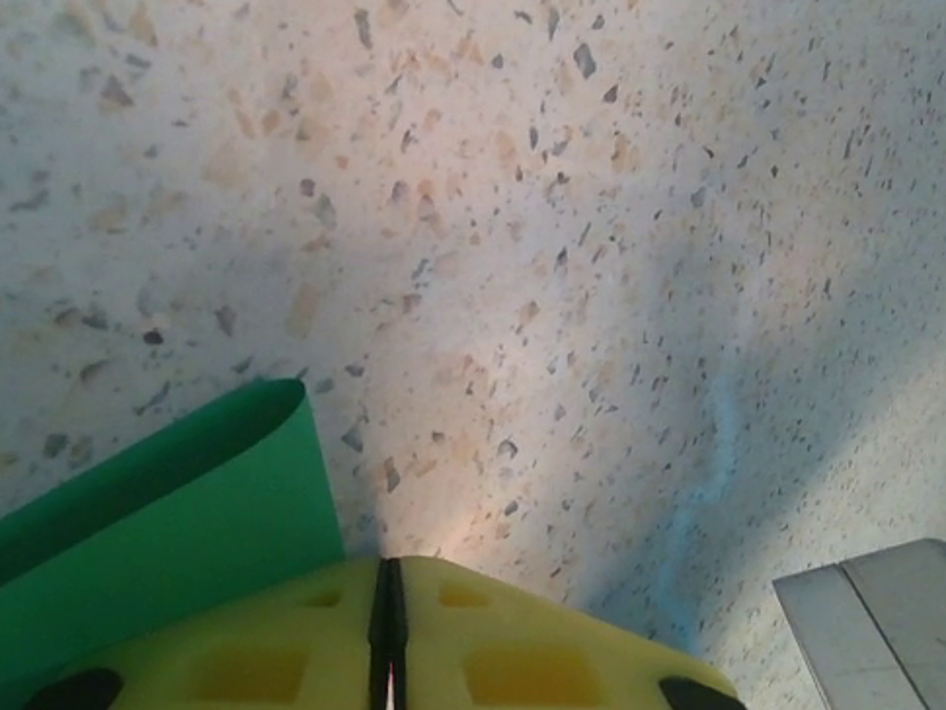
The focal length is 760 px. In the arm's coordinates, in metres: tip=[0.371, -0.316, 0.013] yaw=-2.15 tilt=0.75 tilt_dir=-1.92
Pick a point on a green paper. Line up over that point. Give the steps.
Green paper: pixel (211, 512)
Going straight down, the gripper lands at: (376, 581)
Error right in the image ~ -0.022 m
Error up in the image ~ 0.020 m
Image right, in the arm's axes = (cos(yaw), sin(yaw)) = (cos(-2.15), sin(-2.15)) = (-0.547, -0.837)
Image up, in the arm's axes = (-sin(yaw), cos(yaw)) = (0.837, -0.547)
Move = error right * image right + error up * image up = -0.022 * (-0.547, -0.837) + 0.020 * (0.837, -0.547) = (0.029, 0.007) m
Target = tip + move = (0.371, -0.316) + (0.029, 0.007) = (0.400, -0.309) m
Distance to move = sqrt(0.029**2 + 0.007**2) = 0.030 m
Lined up to begin with (within 0.02 m)? 0.030 >= 0.02, so no
